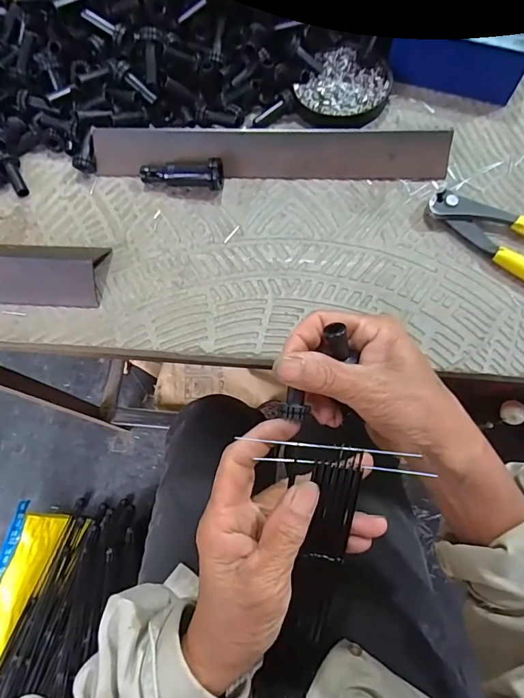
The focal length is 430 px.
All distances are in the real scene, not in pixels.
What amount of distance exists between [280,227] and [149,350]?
0.458 feet

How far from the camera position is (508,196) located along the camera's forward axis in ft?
1.125

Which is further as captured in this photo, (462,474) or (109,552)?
(109,552)

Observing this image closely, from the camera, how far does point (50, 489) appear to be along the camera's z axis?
1071 mm

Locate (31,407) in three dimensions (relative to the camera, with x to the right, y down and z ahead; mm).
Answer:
(-613, 155, 1150)

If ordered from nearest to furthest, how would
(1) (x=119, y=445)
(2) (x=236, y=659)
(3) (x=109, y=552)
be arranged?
(2) (x=236, y=659)
(3) (x=109, y=552)
(1) (x=119, y=445)

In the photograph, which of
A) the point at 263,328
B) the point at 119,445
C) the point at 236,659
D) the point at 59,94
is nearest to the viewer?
the point at 236,659

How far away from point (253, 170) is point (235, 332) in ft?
0.466

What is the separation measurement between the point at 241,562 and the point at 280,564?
2.1cm

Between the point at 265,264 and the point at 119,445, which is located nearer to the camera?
the point at 265,264

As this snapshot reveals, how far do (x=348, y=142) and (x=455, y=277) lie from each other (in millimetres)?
135

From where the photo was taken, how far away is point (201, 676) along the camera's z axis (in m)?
0.223

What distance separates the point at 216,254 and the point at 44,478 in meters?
0.989

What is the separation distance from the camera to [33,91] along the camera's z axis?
0.367 meters

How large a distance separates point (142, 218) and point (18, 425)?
1011 mm

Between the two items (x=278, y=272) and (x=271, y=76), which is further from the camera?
(x=271, y=76)

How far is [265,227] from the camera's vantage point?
34.1cm

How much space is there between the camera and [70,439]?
44.52 inches

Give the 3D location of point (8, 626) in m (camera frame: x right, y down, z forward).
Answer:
(-0.563, 0.617, 0.960)

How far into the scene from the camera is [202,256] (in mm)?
336

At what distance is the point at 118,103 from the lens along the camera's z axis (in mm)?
360

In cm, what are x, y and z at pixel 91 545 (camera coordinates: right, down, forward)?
(-35.7, 41.3, 90.7)

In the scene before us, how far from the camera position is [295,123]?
379mm
